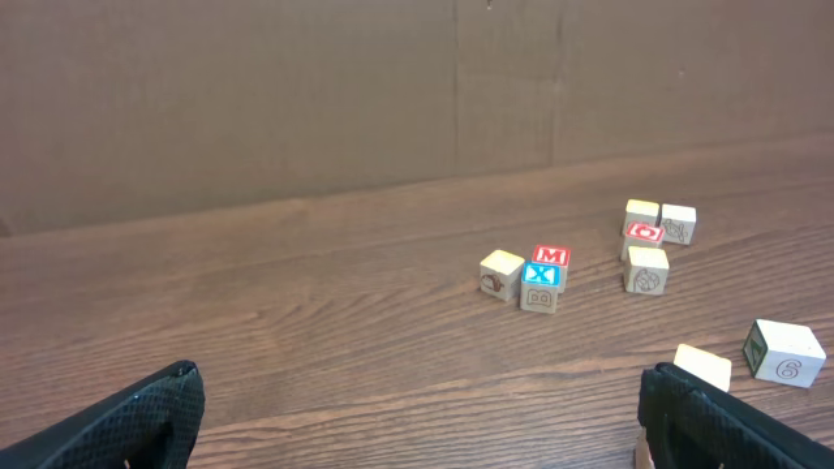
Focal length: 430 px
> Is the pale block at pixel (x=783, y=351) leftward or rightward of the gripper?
right
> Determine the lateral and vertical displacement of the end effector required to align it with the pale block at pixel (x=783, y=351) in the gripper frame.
right: 238 mm, down: 115 mm
